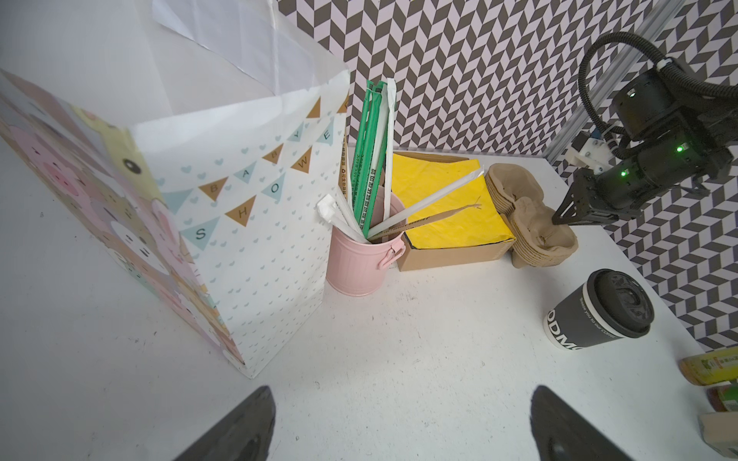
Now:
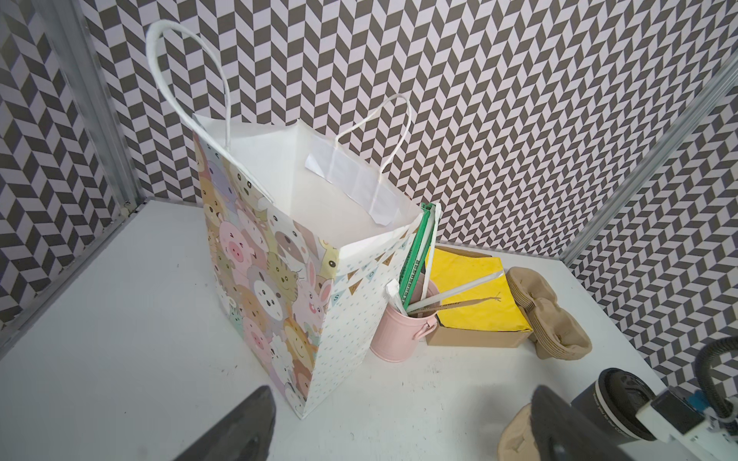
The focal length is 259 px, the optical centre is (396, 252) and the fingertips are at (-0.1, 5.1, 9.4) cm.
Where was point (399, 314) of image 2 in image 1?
[353, 242]
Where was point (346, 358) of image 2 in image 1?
[287, 307]
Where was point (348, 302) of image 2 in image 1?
[242, 239]
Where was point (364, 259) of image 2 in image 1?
[227, 155]
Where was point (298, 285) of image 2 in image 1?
[143, 221]
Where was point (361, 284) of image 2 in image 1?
[258, 207]
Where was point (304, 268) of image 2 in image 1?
[121, 187]
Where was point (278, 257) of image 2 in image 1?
[94, 176]
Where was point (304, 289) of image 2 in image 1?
[151, 227]
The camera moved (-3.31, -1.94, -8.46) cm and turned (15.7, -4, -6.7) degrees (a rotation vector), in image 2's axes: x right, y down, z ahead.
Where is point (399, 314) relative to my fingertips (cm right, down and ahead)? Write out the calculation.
In image 1: (353, 242)
Lens distortion: small
Corrected for the turn = (353, 242) rotated by (-15.7, 4, 6.7) degrees = (368, 310)
Shift in x = 368 − 399 = -31 px
Pixels from centre = 368 − 396 = -28 px
Depth = (focal length × move right − pixels from centre × move ahead) / shift = (259 × (-3.31) − (-28) × (-8.46)) / (-31) = (-857.29 − 236.88) / (-31) = -1094.17 / (-31) = 35.3 cm
Right of the camera ≈ 0.3 cm
Down from the camera ≈ 7.9 cm
Offset = (right, down, depth) − fingertips = (0.3, 7.9, 35.3) − (-0.1, 5.1, 9.4) = (0.4, 2.8, 25.9) cm
Would the fingertips close on that exact spot? no
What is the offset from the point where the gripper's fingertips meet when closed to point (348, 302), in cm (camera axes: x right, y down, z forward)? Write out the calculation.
In image 1: (242, 239)
Lens distortion: small
Corrected for the turn = (242, 239) rotated by (-15.7, 4, 6.7) degrees = (262, 293)
Shift in x = 262 − 348 = -86 px
Pixels from centre = 262 − 396 = -134 px
Depth = (focal length × move right − pixels from centre × move ahead) / shift = (259 × (-3.31) − (-134) × (-8.46)) / (-86) = (-857.29 − 1133.64) / (-86) = -1990.93 / (-86) = 23.2 cm
Right of the camera ≈ -4.4 cm
Down from the camera ≈ 4.2 cm
Offset = (right, down, depth) − fingertips = (-4.4, 4.2, 23.2) − (-0.1, 5.1, 9.4) = (-4.3, -0.9, 13.8) cm
Would the fingertips close on that exact spot? no
